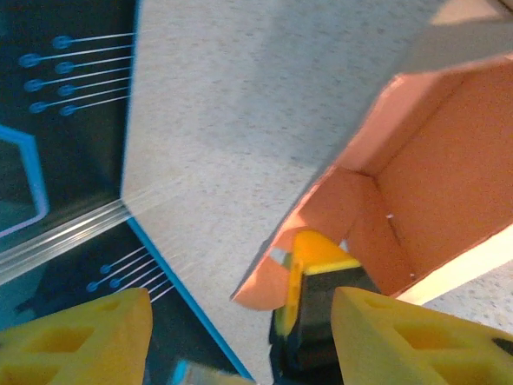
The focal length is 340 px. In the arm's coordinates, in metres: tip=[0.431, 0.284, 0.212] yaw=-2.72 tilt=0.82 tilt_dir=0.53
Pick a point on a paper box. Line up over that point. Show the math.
Paper box: at (452, 89)
Going straight down, the gripper lands at: (467, 126)
Offset right in the image ≈ -0.018 m
Offset up in the image ≈ 0.016 m
Image right, in the arm's axes = (cos(yaw), sin(yaw)) = (cos(-2.72), sin(-2.72)) = (-0.912, -0.409)
Image up, in the arm's axes = (-sin(yaw), cos(yaw)) = (0.409, -0.912)
Move = offset right × image right + offset up × image up = -0.018 × (-0.912, -0.409) + 0.016 × (0.409, -0.912) = (0.023, -0.007) m
Target = tip + move = (0.431, 0.284) + (0.023, -0.007) = (0.454, 0.277) m
Distance to move = √(0.023² + (-0.007)²) = 0.024 m
Lined up before moving (within 0.02 m)? 0.024 ≥ 0.02, so no
